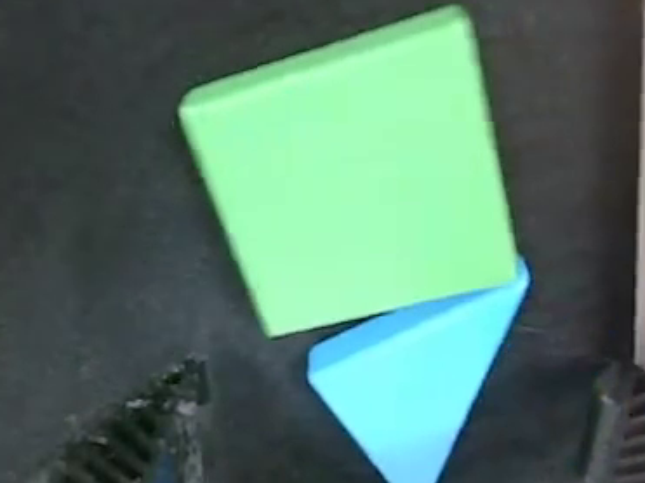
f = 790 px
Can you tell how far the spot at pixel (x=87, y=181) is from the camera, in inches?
4.5
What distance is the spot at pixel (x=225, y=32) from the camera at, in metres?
0.102
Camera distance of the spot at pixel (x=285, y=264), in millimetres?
106
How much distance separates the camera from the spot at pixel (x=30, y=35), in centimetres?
10.4
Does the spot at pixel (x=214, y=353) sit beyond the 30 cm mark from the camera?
no
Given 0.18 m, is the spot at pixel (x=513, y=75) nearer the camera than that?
yes
